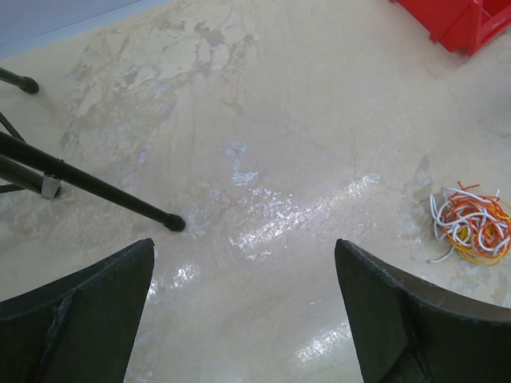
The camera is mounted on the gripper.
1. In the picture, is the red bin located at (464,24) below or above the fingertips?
above
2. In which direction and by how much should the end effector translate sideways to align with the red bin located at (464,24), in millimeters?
277 millimeters to the right
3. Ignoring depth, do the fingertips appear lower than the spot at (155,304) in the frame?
no
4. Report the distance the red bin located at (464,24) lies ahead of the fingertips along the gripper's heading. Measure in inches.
about 13.8 inches
